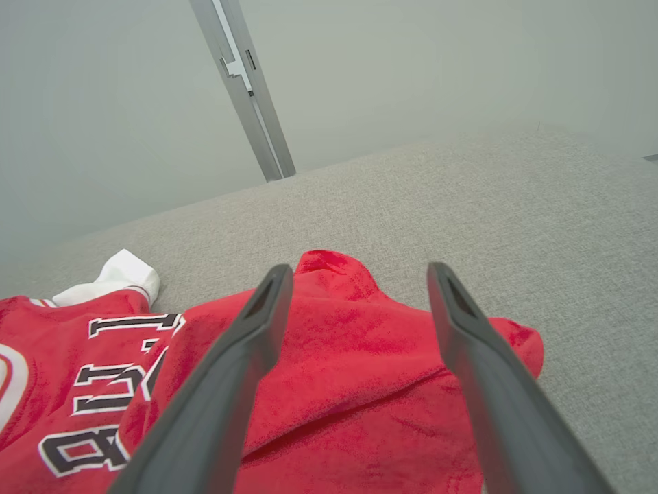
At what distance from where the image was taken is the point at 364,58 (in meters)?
0.668

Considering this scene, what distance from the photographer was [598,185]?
310 mm

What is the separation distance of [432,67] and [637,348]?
656 mm

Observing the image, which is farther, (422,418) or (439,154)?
(439,154)

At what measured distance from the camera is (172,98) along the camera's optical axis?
26.70 inches

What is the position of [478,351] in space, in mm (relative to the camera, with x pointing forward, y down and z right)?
(76, 24, 34)

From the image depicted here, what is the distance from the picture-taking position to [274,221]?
0.385m

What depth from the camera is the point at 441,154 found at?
430 millimetres

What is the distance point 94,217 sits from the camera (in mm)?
809

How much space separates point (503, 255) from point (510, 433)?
0.236 metres

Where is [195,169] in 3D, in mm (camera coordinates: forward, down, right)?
(768, -172, -297)

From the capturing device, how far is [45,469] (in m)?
0.185

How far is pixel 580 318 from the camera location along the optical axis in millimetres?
215

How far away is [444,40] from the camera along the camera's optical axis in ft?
2.147

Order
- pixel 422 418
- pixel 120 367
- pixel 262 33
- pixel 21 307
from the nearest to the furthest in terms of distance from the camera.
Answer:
pixel 422 418 → pixel 120 367 → pixel 21 307 → pixel 262 33

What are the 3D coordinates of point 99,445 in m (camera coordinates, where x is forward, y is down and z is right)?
(0.193, 0.113, -0.131)

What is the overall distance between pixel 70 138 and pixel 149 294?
23.48 inches

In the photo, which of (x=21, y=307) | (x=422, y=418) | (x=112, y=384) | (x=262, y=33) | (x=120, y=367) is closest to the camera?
(x=422, y=418)

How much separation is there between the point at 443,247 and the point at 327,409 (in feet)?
0.585

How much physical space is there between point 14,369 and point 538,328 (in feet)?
1.207

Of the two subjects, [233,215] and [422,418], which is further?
[233,215]

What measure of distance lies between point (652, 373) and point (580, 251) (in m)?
0.101

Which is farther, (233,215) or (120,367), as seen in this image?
(233,215)
